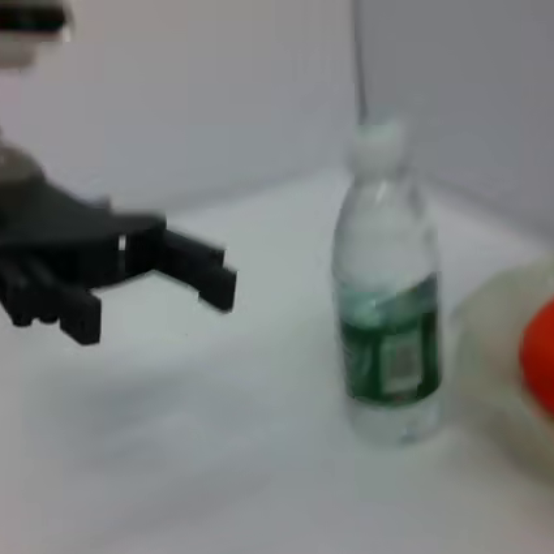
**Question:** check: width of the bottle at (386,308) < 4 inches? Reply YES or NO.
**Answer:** YES

